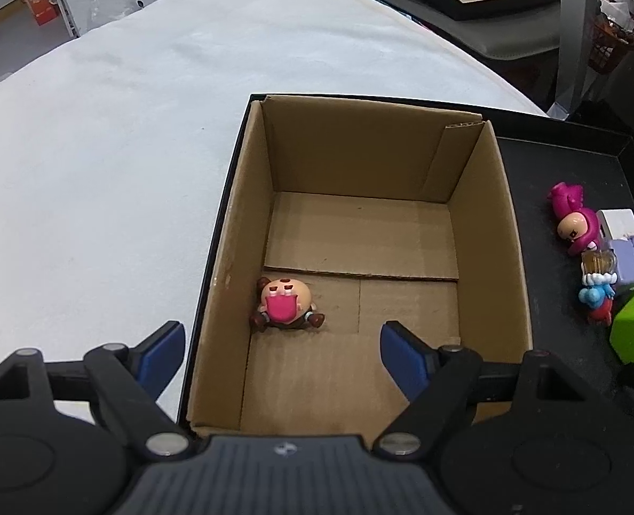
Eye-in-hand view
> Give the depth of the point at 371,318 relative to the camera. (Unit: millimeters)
253
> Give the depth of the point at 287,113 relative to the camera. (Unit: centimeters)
22.9
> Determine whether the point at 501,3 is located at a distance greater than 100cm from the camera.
No
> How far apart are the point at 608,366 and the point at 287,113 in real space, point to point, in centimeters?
29.7
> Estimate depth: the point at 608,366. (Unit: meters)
0.235
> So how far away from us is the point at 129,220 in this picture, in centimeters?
29.5
